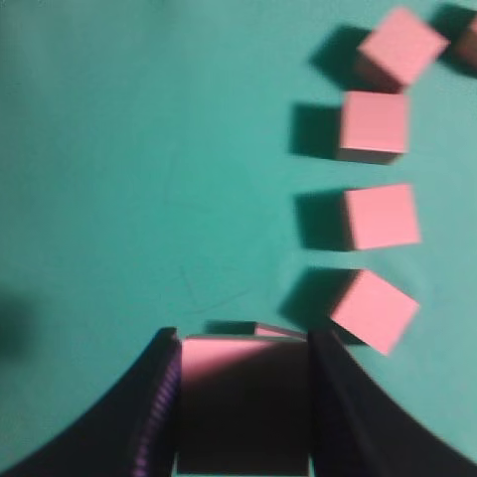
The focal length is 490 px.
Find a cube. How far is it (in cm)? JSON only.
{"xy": [376, 312], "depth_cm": 23.8}
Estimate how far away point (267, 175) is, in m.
0.278
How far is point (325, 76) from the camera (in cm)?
28.4
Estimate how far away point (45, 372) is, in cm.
27.1
